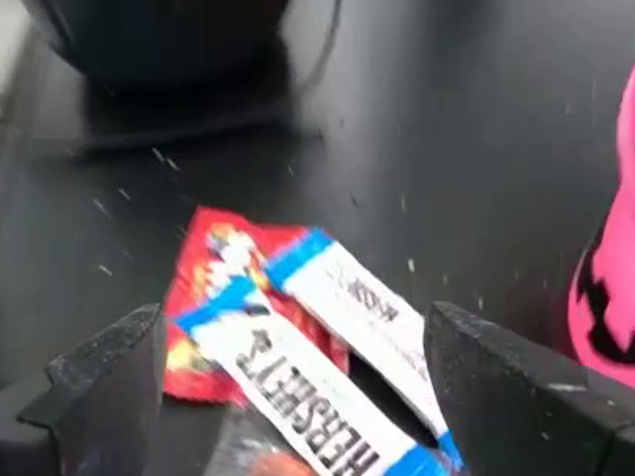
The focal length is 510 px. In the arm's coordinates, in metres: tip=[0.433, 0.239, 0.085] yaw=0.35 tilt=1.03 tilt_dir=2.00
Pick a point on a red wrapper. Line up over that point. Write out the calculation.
Red wrapper: pixel (219, 270)
Going straight down, the gripper lands at: (309, 429)
Offset right in the picture ≈ -0.031 m
Offset up in the picture ≈ 0.063 m
Picture right, in the arm's axes = (cos(yaw), sin(yaw)) = (cos(0.35), sin(0.35)) = (0.939, 0.343)
Picture up, in the arm's axes = (-sin(yaw), cos(yaw)) = (-0.343, 0.939)
Move = offset right · picture right + offset up · picture up = -0.031 · (0.939, 0.343) + 0.063 · (-0.343, 0.939) = (-0.051, 0.049) m
Target = tip + move = (0.433, 0.239) + (-0.051, 0.049) = (0.382, 0.288) m
Length of the move = √((-0.051)² + 0.049²) = 0.071 m
Already lined up (within 0.02 m)? 0.071 ≥ 0.02, so no
